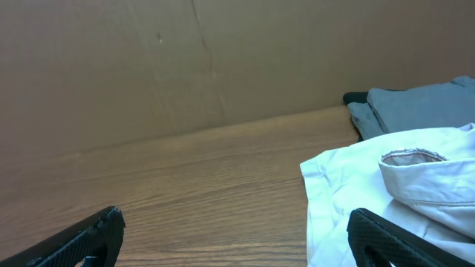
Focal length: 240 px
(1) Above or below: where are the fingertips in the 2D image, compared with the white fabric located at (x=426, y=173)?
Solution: Below.
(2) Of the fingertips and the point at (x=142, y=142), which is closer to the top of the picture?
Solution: The point at (x=142, y=142).
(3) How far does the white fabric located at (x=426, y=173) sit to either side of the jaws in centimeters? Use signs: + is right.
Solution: 16.7
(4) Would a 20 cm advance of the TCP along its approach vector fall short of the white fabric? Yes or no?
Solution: No.
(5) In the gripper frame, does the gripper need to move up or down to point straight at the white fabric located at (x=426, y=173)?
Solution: down
